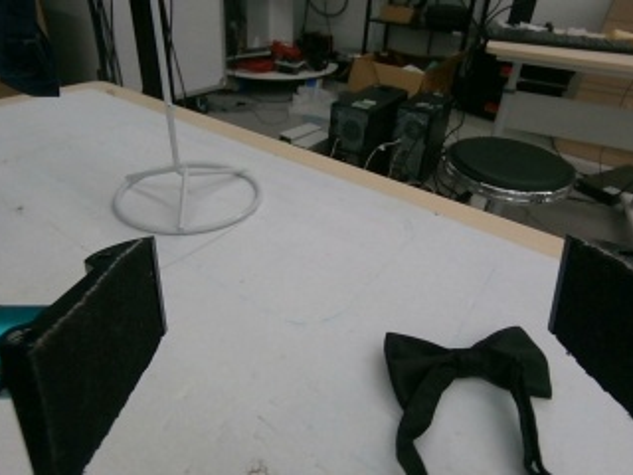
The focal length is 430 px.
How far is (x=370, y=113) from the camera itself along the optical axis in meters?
1.600

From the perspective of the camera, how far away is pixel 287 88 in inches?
118.85

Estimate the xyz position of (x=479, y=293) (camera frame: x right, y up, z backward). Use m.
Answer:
(0.122, -0.042, -0.322)

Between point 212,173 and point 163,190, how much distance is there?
5.7 centimetres

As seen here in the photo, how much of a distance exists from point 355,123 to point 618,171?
1.340 metres

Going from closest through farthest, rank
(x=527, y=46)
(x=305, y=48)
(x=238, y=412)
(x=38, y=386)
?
1. (x=38, y=386)
2. (x=238, y=412)
3. (x=527, y=46)
4. (x=305, y=48)

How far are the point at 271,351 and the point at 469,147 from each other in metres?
1.058

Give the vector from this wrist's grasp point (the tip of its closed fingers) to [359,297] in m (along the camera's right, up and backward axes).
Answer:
(0.023, -0.037, -0.199)

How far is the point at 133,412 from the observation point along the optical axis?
0.226m

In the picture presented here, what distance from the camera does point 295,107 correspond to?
2640 millimetres

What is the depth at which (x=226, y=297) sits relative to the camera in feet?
0.994

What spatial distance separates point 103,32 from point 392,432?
1466mm

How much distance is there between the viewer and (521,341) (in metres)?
0.271

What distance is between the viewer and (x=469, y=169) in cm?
107.5

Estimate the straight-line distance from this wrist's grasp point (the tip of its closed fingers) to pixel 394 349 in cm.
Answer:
16.0

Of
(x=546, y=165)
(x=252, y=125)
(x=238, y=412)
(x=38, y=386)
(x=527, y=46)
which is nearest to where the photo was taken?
(x=38, y=386)

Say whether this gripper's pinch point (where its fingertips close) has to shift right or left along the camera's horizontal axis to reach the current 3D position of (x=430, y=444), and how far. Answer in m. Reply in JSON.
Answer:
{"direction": "right", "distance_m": 0.051}

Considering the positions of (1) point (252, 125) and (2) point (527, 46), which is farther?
(1) point (252, 125)

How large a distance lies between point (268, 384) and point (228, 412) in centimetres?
2.7

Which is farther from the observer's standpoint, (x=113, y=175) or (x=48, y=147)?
(x=48, y=147)

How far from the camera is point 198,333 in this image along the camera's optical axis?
0.899ft

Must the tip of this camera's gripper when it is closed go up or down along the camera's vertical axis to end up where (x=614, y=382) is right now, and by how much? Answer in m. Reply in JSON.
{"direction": "down", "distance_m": 0.019}

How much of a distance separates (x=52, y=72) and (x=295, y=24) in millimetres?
3252

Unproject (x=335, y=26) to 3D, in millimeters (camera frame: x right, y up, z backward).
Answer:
(140, 1577, -3206)

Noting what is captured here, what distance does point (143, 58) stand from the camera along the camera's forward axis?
4.256 feet

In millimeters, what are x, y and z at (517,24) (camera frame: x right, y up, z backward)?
(699, 741, -1494)

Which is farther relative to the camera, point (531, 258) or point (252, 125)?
point (252, 125)
